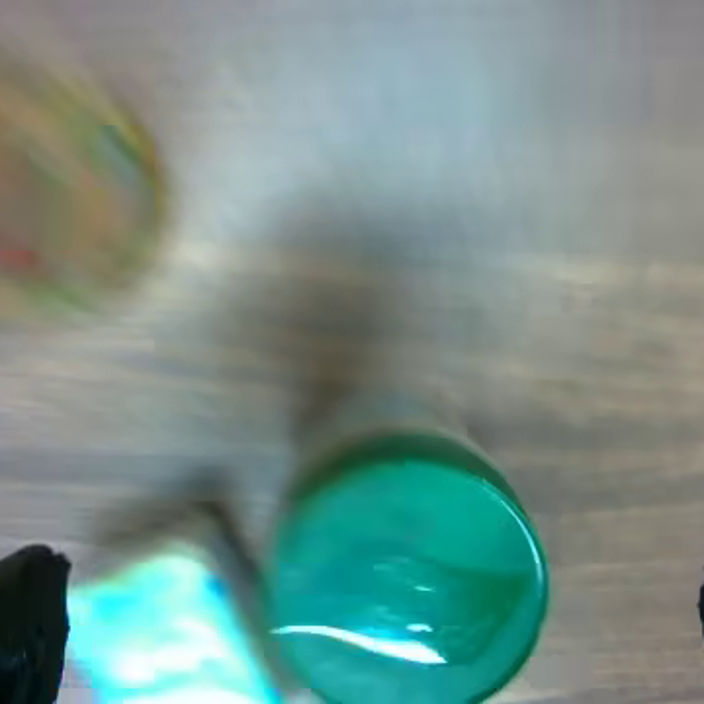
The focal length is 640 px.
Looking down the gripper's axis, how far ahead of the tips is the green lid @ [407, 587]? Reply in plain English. In the gripper's forward direction, the gap from the tips to the green lid @ [407, 587] measures 1.3 inches.
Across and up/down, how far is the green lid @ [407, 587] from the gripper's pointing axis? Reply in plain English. To line the gripper up with the green lid @ [407, 587] in its own frame, it should move 0.1 inches right and 1.4 inches down.
